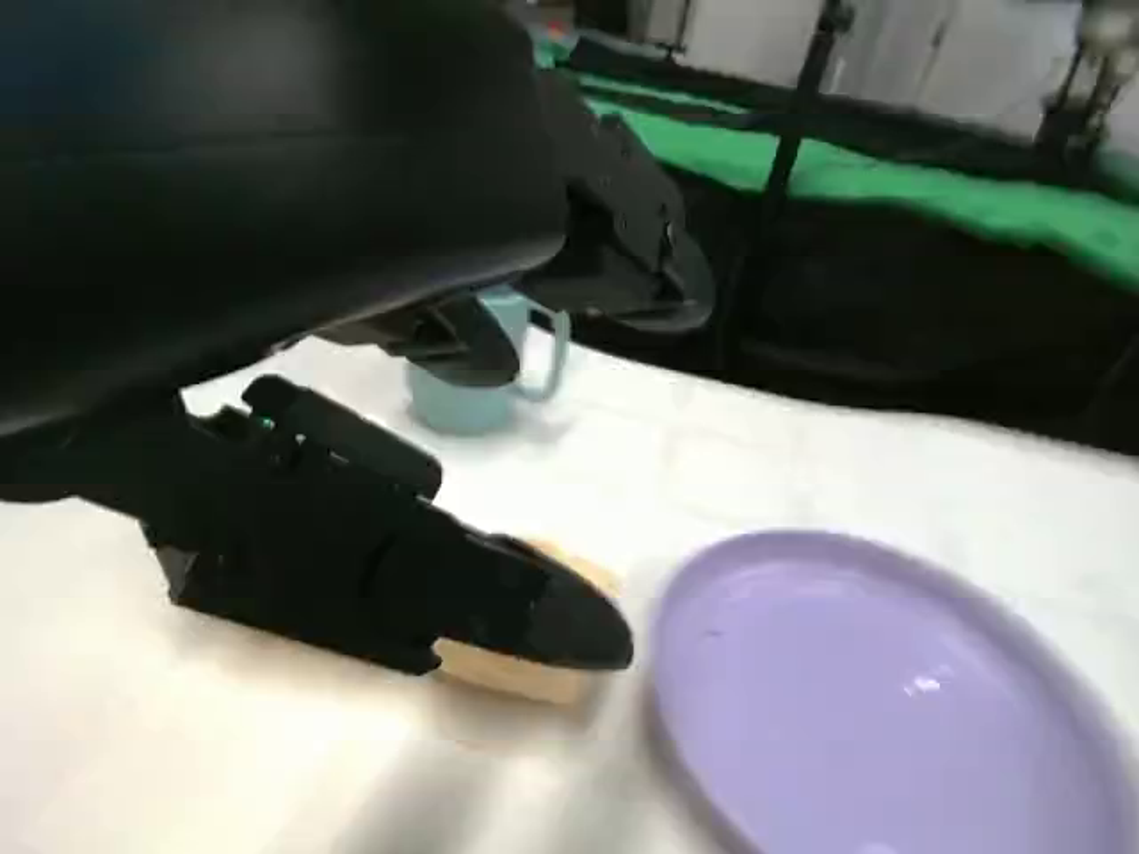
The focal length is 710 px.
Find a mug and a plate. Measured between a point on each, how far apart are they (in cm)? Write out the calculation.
Mug: at (463, 410), depth ≈ 45.5 cm
Plate: at (890, 714), depth ≈ 30.6 cm
Offset across the image ≈ 25.3 cm
Depth offset = 45.5 - 30.6 = 14.9 cm
Distance = sqrt(offset across the image^2 + depth offset^2) = sqrt(25.3^2 + 14.9^2) = 29.4 cm
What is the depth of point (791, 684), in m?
0.314
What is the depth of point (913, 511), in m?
0.451
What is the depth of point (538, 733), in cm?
28.5
